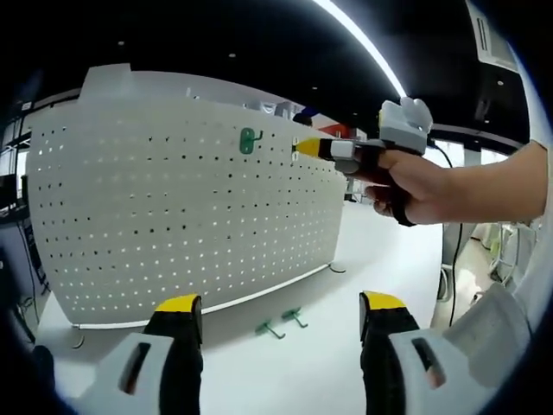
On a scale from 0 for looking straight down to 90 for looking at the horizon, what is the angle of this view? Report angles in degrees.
about 79 degrees
